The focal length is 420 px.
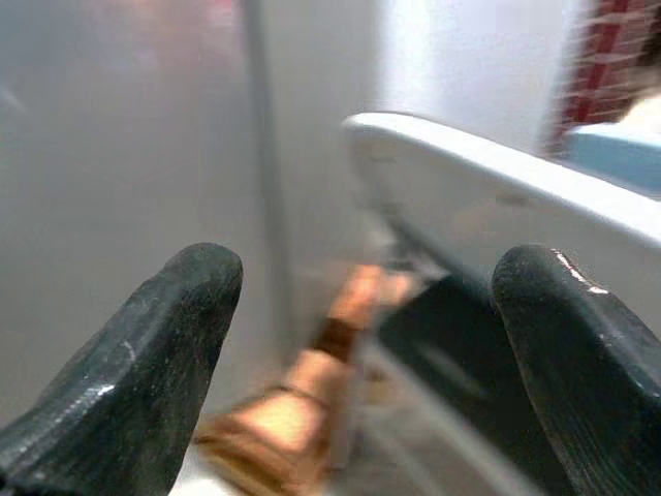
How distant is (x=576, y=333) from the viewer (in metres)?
0.070

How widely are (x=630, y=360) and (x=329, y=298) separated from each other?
0.820 meters

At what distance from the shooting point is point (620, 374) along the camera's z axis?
0.060 meters

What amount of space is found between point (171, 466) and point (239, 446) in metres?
0.853

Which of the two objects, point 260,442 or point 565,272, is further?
point 260,442

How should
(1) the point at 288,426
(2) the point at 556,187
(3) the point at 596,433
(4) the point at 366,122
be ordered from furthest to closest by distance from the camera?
(1) the point at 288,426 > (4) the point at 366,122 > (2) the point at 556,187 > (3) the point at 596,433

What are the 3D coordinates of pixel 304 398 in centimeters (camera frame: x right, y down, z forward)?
(-4.6, 29.6, 80.1)

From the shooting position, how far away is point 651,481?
58mm

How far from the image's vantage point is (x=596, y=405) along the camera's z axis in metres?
0.066

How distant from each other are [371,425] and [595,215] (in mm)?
812

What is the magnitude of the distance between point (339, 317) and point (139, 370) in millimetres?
859

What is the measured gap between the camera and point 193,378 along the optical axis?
7.7 centimetres

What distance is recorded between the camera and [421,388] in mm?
553

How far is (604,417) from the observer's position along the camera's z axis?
0.211 feet

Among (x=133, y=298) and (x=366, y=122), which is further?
(x=366, y=122)

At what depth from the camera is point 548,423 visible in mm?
79

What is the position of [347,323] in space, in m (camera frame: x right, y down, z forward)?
(0.041, 0.171, 0.896)
